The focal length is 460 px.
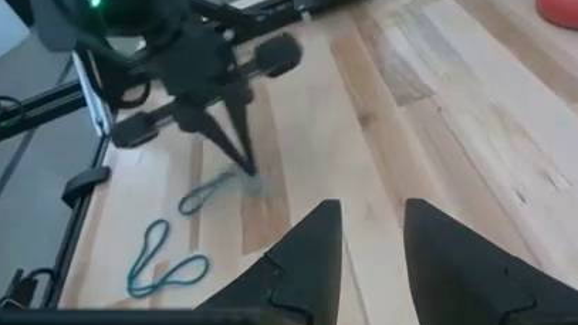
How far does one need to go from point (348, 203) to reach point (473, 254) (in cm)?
32.9

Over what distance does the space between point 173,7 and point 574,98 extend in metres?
0.363

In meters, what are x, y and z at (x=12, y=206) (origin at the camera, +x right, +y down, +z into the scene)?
(-1.281, 0.201, 2.269)

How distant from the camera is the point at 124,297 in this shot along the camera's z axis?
1.397 ft

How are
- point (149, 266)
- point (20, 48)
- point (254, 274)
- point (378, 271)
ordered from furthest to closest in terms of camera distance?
point (20, 48), point (149, 266), point (378, 271), point (254, 274)

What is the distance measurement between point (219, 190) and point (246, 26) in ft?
1.080

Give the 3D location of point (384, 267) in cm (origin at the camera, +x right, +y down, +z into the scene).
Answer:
(7.2, 7.8, 34.5)

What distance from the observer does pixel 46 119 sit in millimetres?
754

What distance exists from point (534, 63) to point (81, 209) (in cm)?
51.5

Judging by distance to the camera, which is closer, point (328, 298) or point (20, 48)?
point (328, 298)

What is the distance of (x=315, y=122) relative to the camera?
0.500 m

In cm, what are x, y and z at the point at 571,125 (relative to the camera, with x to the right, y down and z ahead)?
(23.7, -3.1, 36.6)

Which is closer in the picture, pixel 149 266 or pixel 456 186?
pixel 456 186

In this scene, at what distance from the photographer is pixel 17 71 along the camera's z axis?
11.076ft

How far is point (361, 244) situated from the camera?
0.366m

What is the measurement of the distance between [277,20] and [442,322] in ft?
2.186

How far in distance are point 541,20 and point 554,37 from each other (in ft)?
0.122

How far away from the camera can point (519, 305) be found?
0.059 m

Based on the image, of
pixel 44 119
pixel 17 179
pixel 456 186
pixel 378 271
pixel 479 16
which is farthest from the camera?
pixel 17 179

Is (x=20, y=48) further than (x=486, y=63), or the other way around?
(x=20, y=48)

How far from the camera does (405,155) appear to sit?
0.415 meters

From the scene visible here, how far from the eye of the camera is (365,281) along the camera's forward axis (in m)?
0.343

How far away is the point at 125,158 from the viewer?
593 millimetres
